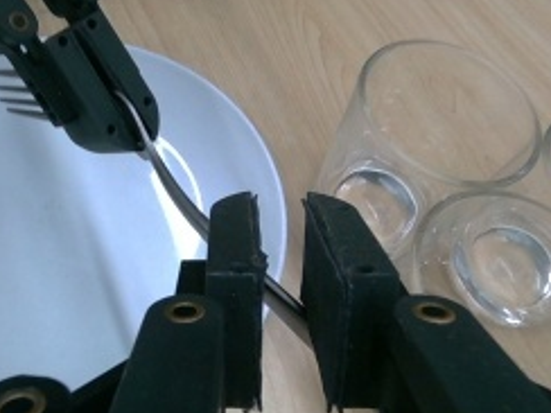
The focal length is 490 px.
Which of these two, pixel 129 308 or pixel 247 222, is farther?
pixel 129 308

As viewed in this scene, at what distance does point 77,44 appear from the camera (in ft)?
0.449

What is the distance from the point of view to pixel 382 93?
0.739 ft

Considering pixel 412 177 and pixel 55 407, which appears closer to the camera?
pixel 55 407

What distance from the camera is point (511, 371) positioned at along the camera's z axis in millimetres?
60

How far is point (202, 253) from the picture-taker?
22.4cm

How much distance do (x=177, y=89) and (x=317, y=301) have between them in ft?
0.621

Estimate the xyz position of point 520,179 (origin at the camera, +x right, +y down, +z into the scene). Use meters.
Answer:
(0.087, -0.010, 0.182)

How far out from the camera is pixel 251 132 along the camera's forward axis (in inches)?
9.56

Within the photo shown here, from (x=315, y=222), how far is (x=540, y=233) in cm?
13.0

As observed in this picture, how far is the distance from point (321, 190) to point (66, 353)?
13.9cm

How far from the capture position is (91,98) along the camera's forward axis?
0.136 metres

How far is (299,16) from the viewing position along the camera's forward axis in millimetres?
334

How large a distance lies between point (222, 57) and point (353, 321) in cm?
25.2

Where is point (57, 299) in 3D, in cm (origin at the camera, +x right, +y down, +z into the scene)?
(-9.3, 3.9, 20.2)

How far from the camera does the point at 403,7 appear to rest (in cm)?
36.2

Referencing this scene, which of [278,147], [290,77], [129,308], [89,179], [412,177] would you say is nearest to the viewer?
[412,177]
